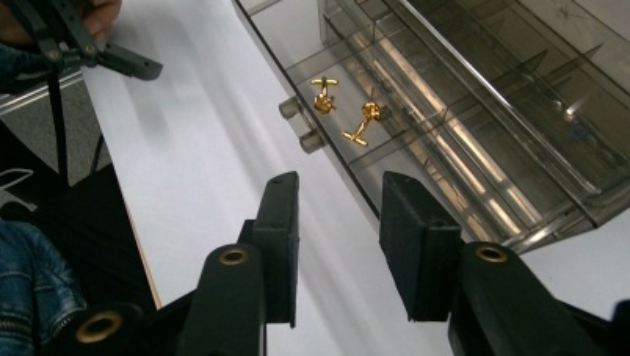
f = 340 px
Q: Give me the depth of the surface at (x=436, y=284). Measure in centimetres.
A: 7.5
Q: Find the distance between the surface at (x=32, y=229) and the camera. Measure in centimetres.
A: 34.5
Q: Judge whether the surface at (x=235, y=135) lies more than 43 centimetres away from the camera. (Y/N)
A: N
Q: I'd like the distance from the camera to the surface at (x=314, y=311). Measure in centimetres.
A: 23.2
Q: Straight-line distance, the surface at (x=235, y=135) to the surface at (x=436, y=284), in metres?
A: 0.240
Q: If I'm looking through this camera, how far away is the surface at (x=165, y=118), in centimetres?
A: 29.9
